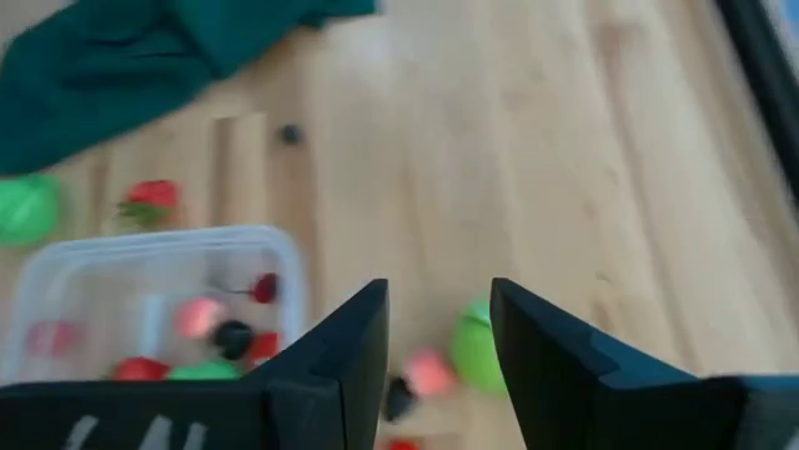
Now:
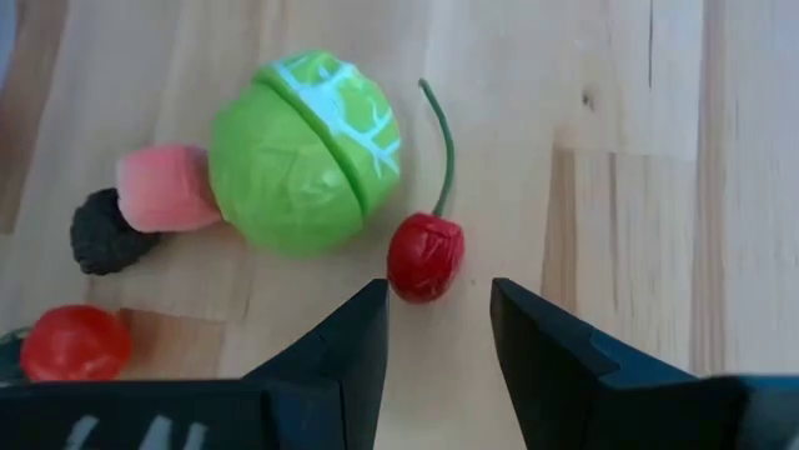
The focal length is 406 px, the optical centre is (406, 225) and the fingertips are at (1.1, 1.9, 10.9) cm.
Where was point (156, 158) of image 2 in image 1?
[427, 361]
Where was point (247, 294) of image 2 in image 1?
[469, 415]
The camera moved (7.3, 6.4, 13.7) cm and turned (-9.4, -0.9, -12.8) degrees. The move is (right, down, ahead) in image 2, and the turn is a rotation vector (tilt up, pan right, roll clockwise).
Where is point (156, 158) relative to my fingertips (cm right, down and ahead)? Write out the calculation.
Match in image 1: (427, 361)
Lens distortion: small
With the camera's turn undone = (427, 361) rotated by (9.4, 0.9, 12.8) degrees = (410, 293)
Disparity in x = 410 - 156 = 254 px
Pixels from centre = 410 - 406 = 4 px
Depth = (focal length * move right - pixels from centre * move ahead) / disparity = (406 * 7.3 - 4 * 13.7) / 254 = (2963.8 - 54.8) / 254 = 2909 / 254 = 11.5 cm
Right of the camera = (x - centre x) * depth / focal length = (156 - 406) * 11.5 / 406 = -7.1 cm
Down from the camera = (y - centre y) * depth / focal length = (158 - 225) * 11.5 / 406 = -1.9 cm
Offset = (right, down, depth) - fingertips = (-7.1, -1.9, 11.5) - (1.1, 1.9, 10.9) = (-8.2, -3.8, 0.6) cm
Would closing now pinch that exact spot? no
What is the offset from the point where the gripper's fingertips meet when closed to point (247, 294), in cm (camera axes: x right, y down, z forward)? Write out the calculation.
Match in image 1: (469, 415)
Lens distortion: small
With the camera's turn undone = (469, 415) rotated by (9.4, 0.9, 12.8) degrees = (437, 349)
Disparity in x = 437 - 247 = 190 px
Pixels from centre = 437 - 406 = 31 px
Depth = (focal length * move right - pixels from centre * move ahead) / disparity = (406 * 7.3 - 31 * 13.7) / 190 = (2963.8 - 424.7) / 190 = 2539.1 / 190 = 13.4 cm
Right of the camera = (x - centre x) * depth / focal length = (247 - 406) * 13.4 / 406 = -5.2 cm
Down from the camera = (y - centre y) * depth / focal length = (294 - 225) * 13.4 / 406 = 2.3 cm
Offset = (right, down, depth) - fingertips = (-5.2, 2.3, 13.4) - (1.1, 1.9, 10.9) = (-6.3, 0.4, 2.5) cm
Would closing now pinch that exact spot? no
